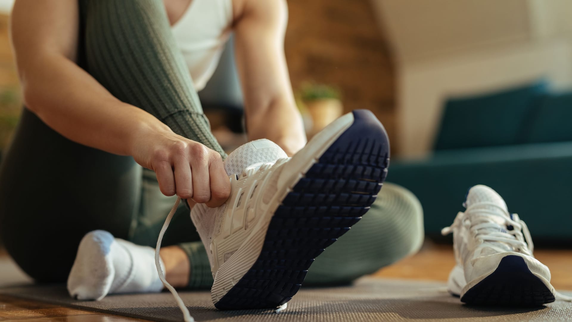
**How wide must the gripper open to fit around the white sock located at column 112, row 268?**
8.2 cm.

**What's the as-the-crow-flies distance from the white sock located at column 112, row 268 to the white sneaker located at column 290, row 210?**
35.2 cm.

